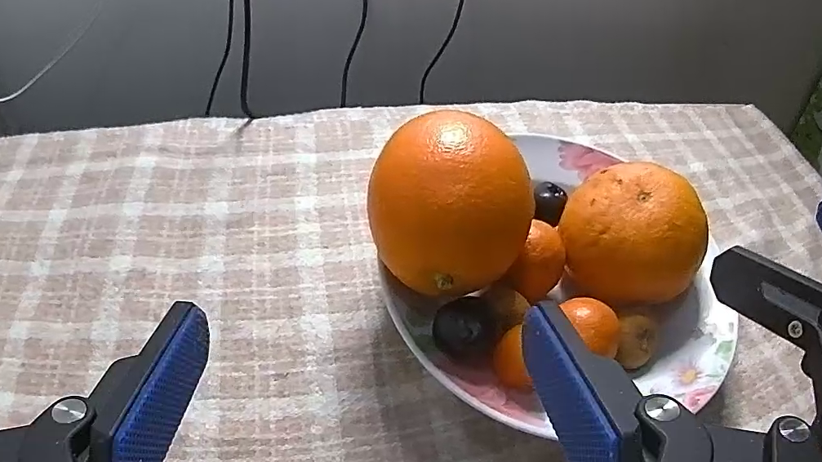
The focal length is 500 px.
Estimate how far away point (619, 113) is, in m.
0.370
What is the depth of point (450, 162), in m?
0.173
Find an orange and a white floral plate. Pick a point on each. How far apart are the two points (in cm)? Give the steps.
Orange: pixel (450, 202), depth ≈ 16.7 cm
White floral plate: pixel (690, 364), depth ≈ 17.5 cm
Gap in the image plane ≈ 13.5 cm
Depth gap = 17.5 - 16.7 = 0.8 cm
Distance = √(gap in the image plane² + depth gap²) = √(13.5² + 0.8²) = 13.5 cm
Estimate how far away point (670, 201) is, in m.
0.192
